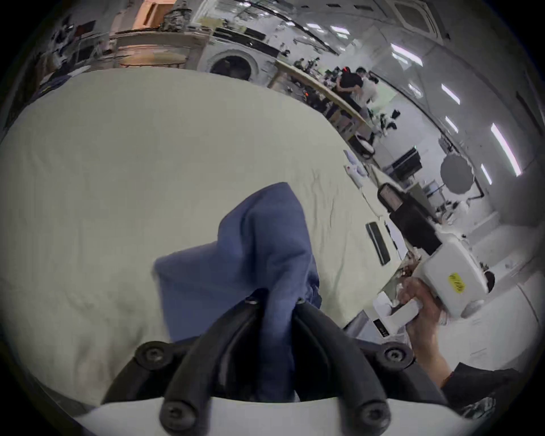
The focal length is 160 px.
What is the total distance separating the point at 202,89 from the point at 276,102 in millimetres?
405

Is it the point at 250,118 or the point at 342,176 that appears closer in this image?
the point at 250,118

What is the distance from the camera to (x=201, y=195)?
269mm

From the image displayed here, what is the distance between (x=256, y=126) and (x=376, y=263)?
596 mm

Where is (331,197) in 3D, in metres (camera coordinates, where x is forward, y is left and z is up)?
(0.480, -0.182, 0.064)

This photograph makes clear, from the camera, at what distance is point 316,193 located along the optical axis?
0.45 m

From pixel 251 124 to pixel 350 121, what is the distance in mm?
3952

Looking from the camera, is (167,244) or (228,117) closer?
(167,244)

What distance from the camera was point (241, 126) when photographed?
1.415 feet

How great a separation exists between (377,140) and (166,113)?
4.48m

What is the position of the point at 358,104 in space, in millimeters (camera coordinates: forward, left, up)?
(2640, -1879, 2493)

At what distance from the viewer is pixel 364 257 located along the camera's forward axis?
432 millimetres

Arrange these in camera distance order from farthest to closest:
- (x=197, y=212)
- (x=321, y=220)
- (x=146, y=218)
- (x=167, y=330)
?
(x=321, y=220) > (x=197, y=212) > (x=146, y=218) > (x=167, y=330)

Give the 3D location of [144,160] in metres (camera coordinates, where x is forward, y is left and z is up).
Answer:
(0.231, 0.245, 0.110)

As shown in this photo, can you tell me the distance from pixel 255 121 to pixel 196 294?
530 mm

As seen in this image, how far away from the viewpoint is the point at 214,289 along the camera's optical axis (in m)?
0.20

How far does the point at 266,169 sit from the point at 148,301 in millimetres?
364

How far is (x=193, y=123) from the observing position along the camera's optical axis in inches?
13.38

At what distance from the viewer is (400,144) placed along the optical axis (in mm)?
3362

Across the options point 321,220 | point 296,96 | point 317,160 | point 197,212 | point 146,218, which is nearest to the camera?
point 146,218

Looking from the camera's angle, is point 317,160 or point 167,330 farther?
point 317,160

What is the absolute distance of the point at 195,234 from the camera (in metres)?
0.23

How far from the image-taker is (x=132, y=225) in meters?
0.18
